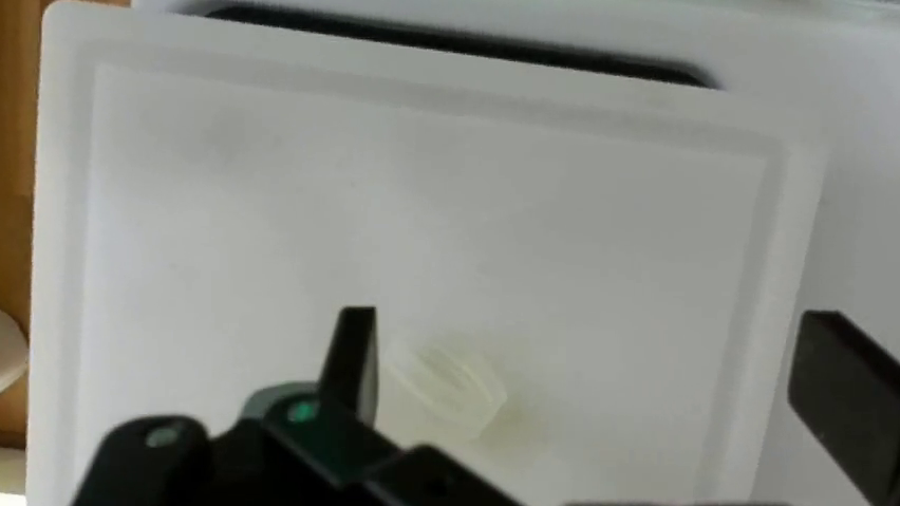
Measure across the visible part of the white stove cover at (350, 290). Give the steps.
Actual span ~ 28.8 cm
Edges: (34, 280), (794, 306)
Apparent span = sqrt((794 - 34)**2 + (306 - 280)**2) = 760 px
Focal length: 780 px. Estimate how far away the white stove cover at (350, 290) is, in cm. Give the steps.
Depth = focal length * actual span / apparent span = 780 * 28.8 / 760 = 29.6 cm
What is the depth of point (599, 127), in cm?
27.5
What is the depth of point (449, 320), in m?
0.29
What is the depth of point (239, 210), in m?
0.29
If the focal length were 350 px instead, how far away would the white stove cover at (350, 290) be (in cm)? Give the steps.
Depth = focal length * actual span / apparent span = 350 * 28.8 / 760 = 13.3 cm
